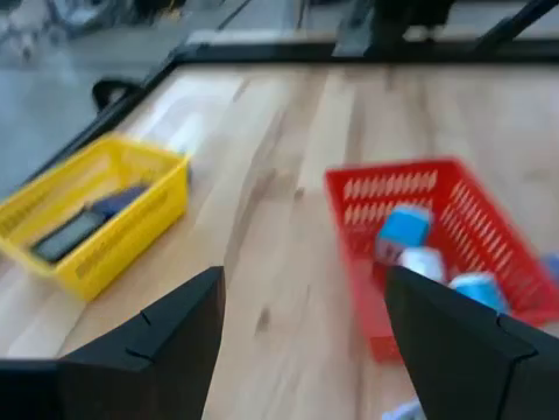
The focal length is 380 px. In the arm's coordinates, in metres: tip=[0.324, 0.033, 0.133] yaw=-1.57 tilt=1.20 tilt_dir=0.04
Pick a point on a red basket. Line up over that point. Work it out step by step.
Red basket: pixel (481, 245)
Going straight down, the gripper lands: below the picture
Error right in the picture ≈ 0.122 m
Error up in the picture ≈ 0.111 m
Picture right, in the arm's axes = (cos(yaw), sin(yaw)) = (cos(-1.57), sin(-1.57)) = (0.001, -1.000)
Picture up, in the arm's axes = (-sin(yaw), cos(yaw)) = (1.000, 0.001)
Move = error right · picture right + error up · picture up = 0.122 · (0.001, -1.000) + 0.111 · (1.000, 0.001) = (0.111, -0.122) m
New position = tip + move = (0.324, 0.033) + (0.111, -0.122) = (0.435, -0.089) m
Distance to move = √(0.111² + (-0.122)²) = 0.165 m
Lined up before the move (within 0.02 m)? 0.165 ≥ 0.02, so no
